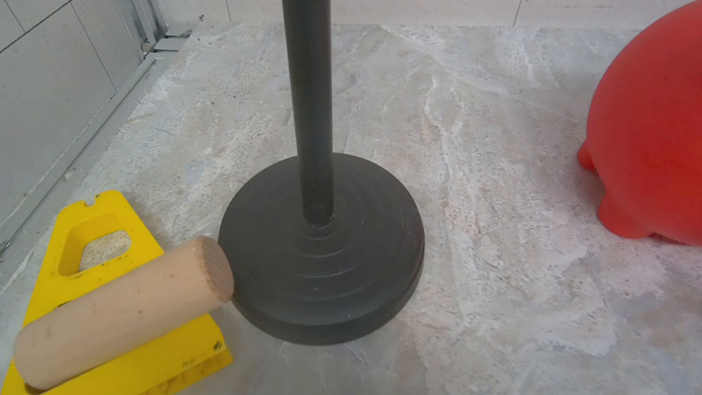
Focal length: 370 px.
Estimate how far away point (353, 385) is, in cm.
16.0
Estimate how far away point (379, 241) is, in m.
0.187
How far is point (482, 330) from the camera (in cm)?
17.1
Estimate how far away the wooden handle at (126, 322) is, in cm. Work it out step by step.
True size ~ 2.9 cm
Opposite edges: (106, 283), (139, 347)
Apparent size = sqrt((139 - 106)**2 + (347 - 283)**2) = 72 px
Depth = focal length * true size / apparent size = 370 * 2.9 / 72 = 14.9 cm
